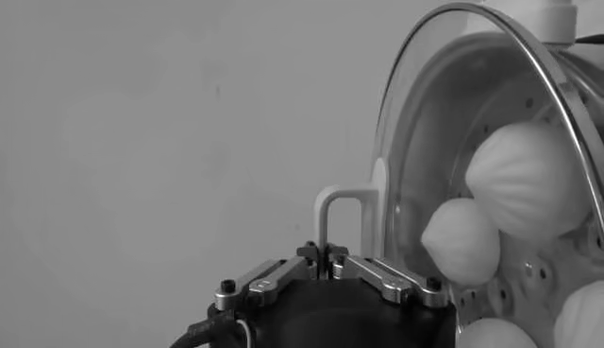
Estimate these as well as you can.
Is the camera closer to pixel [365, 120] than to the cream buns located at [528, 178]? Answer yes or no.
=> no
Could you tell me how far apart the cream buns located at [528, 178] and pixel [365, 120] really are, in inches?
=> 13.7 inches
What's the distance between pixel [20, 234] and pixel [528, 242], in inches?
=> 28.0 inches
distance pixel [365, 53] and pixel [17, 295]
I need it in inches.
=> 28.0 inches
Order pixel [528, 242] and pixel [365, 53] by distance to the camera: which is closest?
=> pixel [528, 242]
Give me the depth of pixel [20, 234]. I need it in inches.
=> 20.6 inches
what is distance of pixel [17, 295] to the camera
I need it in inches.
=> 20.6 inches
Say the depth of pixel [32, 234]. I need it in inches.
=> 20.6 inches
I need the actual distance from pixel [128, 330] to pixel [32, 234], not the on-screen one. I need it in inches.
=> 9.1 inches
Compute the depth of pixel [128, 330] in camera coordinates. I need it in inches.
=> 20.5 inches
